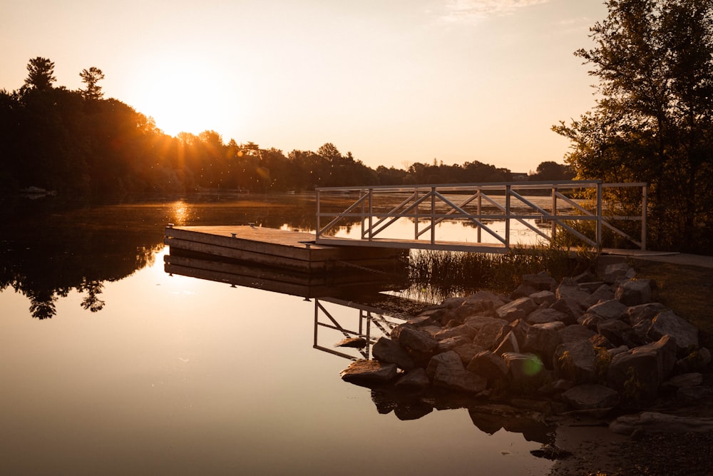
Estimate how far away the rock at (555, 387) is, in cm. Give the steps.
Endpoints: (538, 392), (573, 382)
True size ≈ 37.7 cm
Apparent size = √((573 − 538)² + (392 − 382)²) = 36 px
Focal length ≈ 610 px
Distance from the camera = focal length × true size / apparent size = 610 × 37.7 / 36 = 638.8 cm
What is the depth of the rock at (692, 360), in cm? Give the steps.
Endpoints: (678, 371), (709, 350)
True size ≈ 39.2 cm
Apparent size = √((709 − 678)² + (371 − 350)²) = 37 px
Distance from the camera = focal length × true size / apparent size = 610 × 39.2 / 37 = 646.3 cm
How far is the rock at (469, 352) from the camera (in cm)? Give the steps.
Endpoints: (463, 363), (482, 347)
True size ≈ 29.4 cm
Apparent size = √((482 − 463)² + (363 − 347)²) = 25 px
Distance from the camera = focal length × true size / apparent size = 610 × 29.4 / 25 = 717.4 cm
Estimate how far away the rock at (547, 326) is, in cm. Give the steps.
Endpoints: (530, 326), (565, 326)
True size ≈ 40.6 cm
Apparent size = 565 − 530 = 35 px
Distance from the camera = focal length × true size / apparent size = 610 × 40.6 / 35 = 707.6 cm
